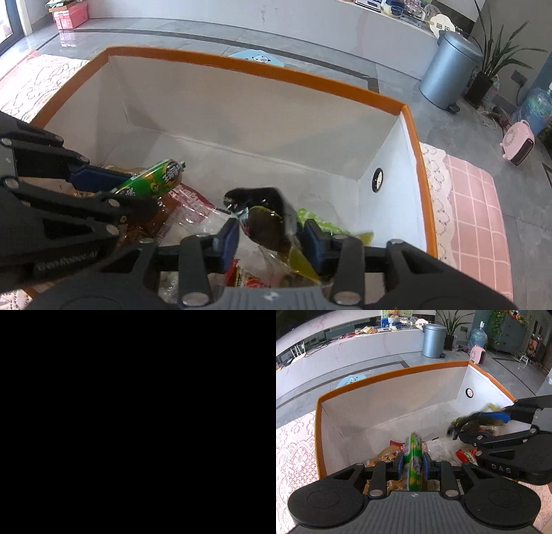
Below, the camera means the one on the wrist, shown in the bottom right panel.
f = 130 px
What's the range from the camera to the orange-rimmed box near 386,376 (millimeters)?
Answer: 180
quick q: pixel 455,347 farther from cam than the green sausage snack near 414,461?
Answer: Yes
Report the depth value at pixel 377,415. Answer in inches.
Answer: 9.2
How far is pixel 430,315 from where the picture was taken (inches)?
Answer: 50.1
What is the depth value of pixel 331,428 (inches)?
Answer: 6.6
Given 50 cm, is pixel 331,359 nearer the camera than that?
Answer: No
